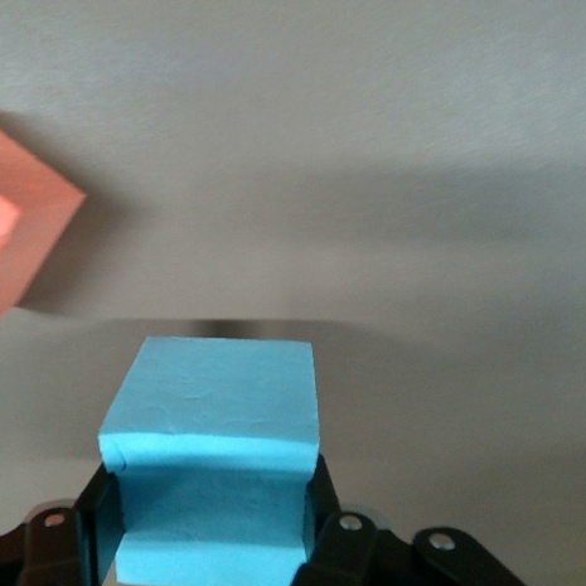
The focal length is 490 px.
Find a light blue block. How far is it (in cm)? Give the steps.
Location: (209, 437)
Endpoints: (104, 460), (314, 467)
Apparent span = √((314 − 104)² + (467 − 460)²) = 210 px
Physical span ≈ 5.9 cm
Depth = focal length × physical span ÷ apparent span = 490 × 5.9 ÷ 210 = 13.8 cm
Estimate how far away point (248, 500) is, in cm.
13.7
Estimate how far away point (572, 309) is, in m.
0.219
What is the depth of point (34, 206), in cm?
15.7
